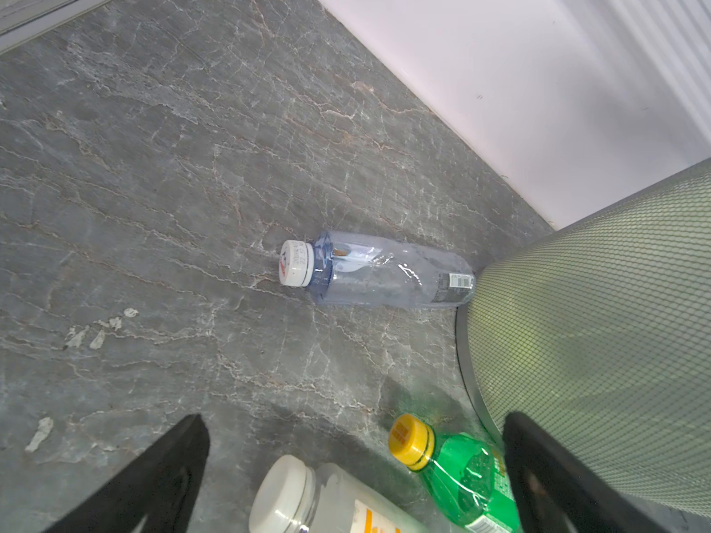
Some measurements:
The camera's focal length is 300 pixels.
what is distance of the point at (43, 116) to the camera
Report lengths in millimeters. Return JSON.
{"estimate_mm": 198}
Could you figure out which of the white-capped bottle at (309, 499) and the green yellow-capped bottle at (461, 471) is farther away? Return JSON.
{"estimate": "green yellow-capped bottle"}
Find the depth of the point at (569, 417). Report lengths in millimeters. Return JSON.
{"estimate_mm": 238}
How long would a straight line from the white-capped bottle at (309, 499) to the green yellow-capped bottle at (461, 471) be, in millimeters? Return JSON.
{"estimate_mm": 114}
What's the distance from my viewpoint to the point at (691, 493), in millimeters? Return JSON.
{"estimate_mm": 194}
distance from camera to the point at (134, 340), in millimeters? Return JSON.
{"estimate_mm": 187}
